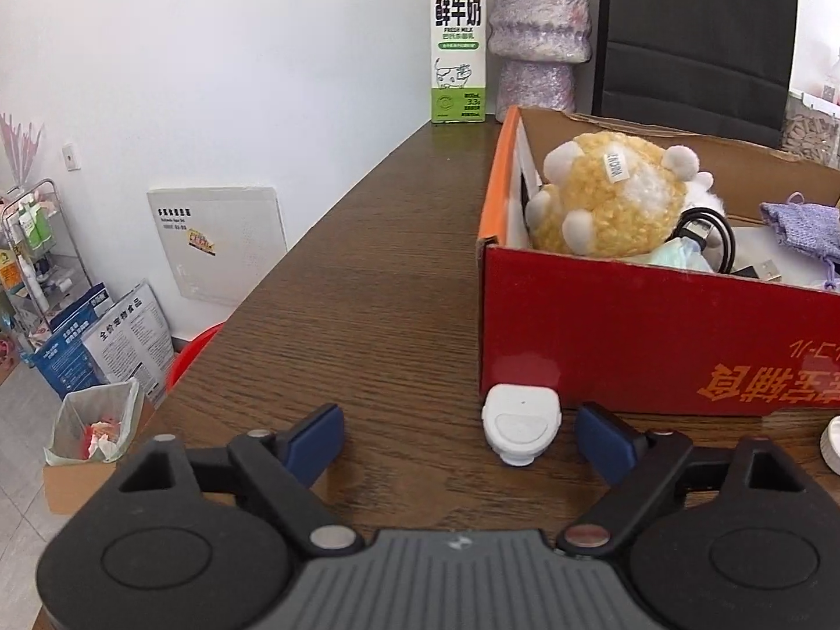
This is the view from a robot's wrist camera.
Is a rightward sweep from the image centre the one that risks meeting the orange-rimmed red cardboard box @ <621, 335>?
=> yes
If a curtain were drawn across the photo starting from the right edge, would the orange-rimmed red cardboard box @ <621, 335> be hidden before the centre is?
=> yes
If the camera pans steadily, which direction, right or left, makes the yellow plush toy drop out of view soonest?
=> left
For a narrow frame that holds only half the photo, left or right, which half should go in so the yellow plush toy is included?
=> right
